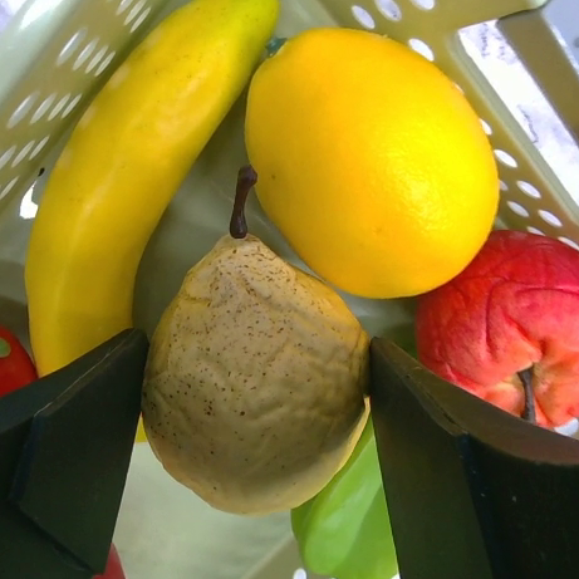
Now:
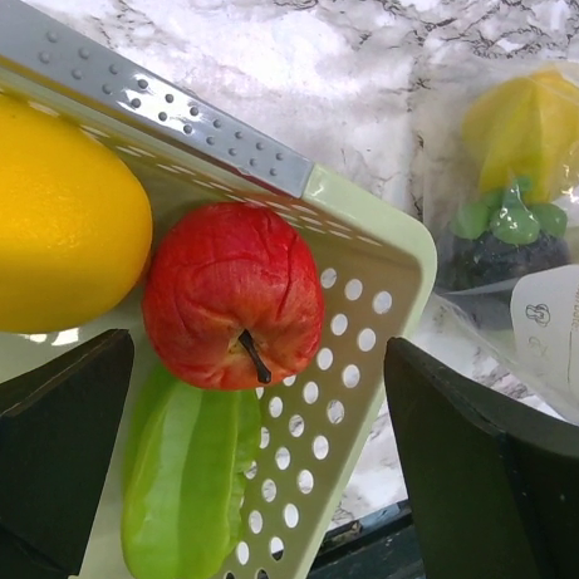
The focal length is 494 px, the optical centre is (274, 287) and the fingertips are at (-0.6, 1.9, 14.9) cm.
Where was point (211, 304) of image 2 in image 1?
[528, 327]
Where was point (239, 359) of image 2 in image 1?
[509, 391]
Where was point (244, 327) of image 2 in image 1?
[540, 362]
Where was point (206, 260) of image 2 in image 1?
[536, 284]
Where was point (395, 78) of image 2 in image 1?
out of view
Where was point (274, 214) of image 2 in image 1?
out of view
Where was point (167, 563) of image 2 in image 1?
[336, 556]
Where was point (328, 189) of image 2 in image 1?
out of view
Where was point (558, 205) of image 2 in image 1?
out of view
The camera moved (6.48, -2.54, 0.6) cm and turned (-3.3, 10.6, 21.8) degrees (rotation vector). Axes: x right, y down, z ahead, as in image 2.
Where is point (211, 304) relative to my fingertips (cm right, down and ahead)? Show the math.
Same point in image 1: (528, 327)
Lens distortion: small
With the camera's turn undone = (528, 327) rotated by (3.3, -10.6, -21.8) degrees = (415, 223)
Parallax in x = 415 - 211 = 204 px
Pixels from centre = 415 - 274 = 141 px
Depth = (focal length * move right - pixels from centre * move ahead) / parallax = (494 * 6.48 - 141 * 0.6) / 204 = (3201.12 - 84.6) / 204 = 3116.52 / 204 = 15.3 cm
Right of the camera = (x - centre x) * depth / focal length = (211 - 274) * 15.3 / 494 = -2.0 cm
Down from the camera = (y - centre y) * depth / focal length = (304 - 287) * 15.3 / 494 = 0.5 cm
Offset = (right, down, depth) - fingertips = (-2.0, 0.5, 15.3) - (-0.6, 1.9, 14.9) = (-1.4, -1.4, 0.4) cm
Between the fingers? maybe
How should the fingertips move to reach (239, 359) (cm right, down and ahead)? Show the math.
Same point in image 1: (509, 391)
Lens distortion: small
With the camera's turn undone = (509, 391) rotated by (3.3, -10.6, -21.8) degrees = (420, 285)
Parallax in x = 420 - 239 = 181 px
Pixels from centre = 420 - 274 = 146 px
Depth = (focal length * move right - pixels from centre * move ahead) / parallax = (494 * 6.48 - 146 * 0.6) / 181 = (3201.12 - 87.6) / 181 = 3113.52 / 181 = 17.2 cm
Right of the camera = (x - centre x) * depth / focal length = (239 - 274) * 17.2 / 494 = -1.2 cm
Down from the camera = (y - centre y) * depth / focal length = (359 - 287) * 17.2 / 494 = 2.5 cm
Offset = (right, down, depth) - fingertips = (-1.2, 2.5, 17.2) - (-0.6, 1.9, 14.9) = (-0.6, 0.6, 2.3) cm
Between the fingers? no
